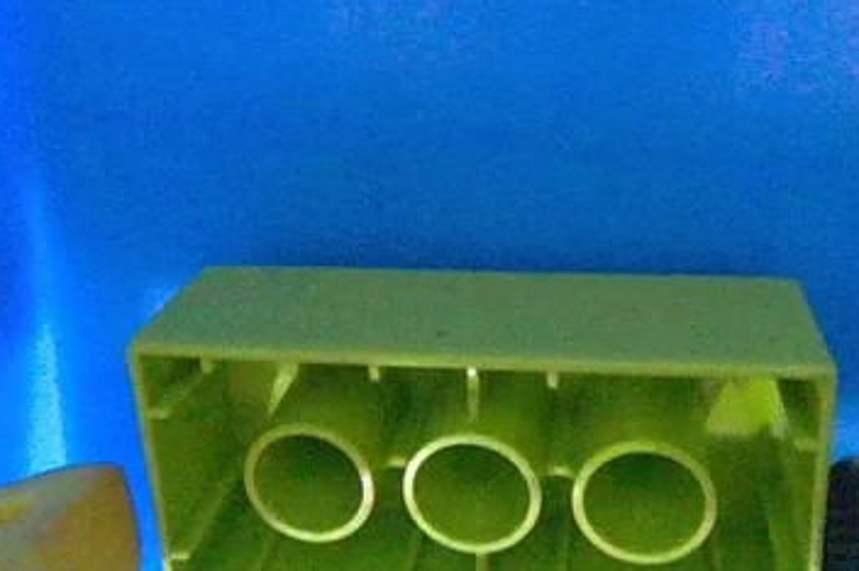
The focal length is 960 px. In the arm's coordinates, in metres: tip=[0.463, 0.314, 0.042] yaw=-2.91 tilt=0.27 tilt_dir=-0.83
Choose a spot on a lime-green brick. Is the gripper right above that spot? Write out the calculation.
Lime-green brick: pixel (477, 467)
Where the gripper would land: (479, 513)
Error right in the picture ≈ -0.001 m
Error up in the picture ≈ 0.002 m
Picture right, in the arm's axes = (cos(yaw), sin(yaw)) = (cos(-2.91), sin(-2.91)) = (-0.973, -0.230)
Picture up, in the arm's axes = (-sin(yaw), cos(yaw)) = (0.230, -0.973)
Move = error right * picture right + error up * picture up = -0.001 * (-0.973, -0.230) + 0.002 * (0.230, -0.973) = (0.001, -0.002) m
New position = tip + move = (0.463, 0.314) + (0.001, -0.002) = (0.464, 0.312) m
Length of the move = sqrt(0.001^2 + (-0.002)^2) = 0.002 m
Lined up (within 0.02 m)? 0.002 < 0.02, so yes
